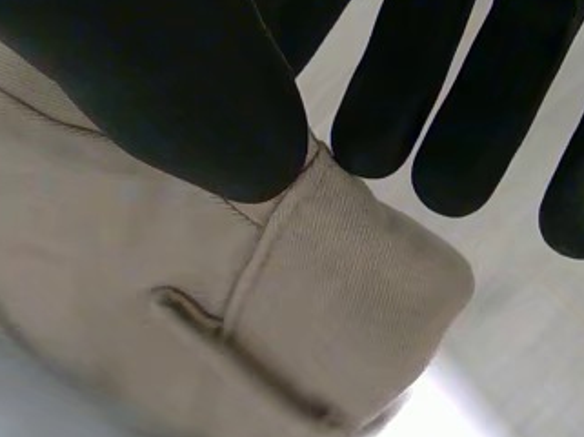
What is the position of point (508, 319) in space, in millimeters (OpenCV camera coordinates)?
(177, 82, 570)

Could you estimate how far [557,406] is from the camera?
553 mm

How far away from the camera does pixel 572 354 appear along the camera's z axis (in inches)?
21.56

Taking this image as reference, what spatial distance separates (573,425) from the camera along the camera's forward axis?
547 millimetres

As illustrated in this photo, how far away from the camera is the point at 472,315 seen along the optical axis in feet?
1.914

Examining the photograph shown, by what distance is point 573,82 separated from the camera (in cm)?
54.6

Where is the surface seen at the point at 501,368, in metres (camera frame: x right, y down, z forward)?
(0.172, 0.123, 0.572)

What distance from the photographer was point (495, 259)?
0.574 meters

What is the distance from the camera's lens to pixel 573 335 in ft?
1.794

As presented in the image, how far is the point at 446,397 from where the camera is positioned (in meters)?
0.531

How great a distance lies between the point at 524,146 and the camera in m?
0.563
